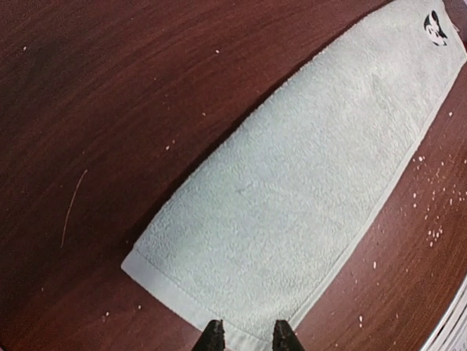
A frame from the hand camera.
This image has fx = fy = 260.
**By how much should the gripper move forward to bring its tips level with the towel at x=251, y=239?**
3.4 in

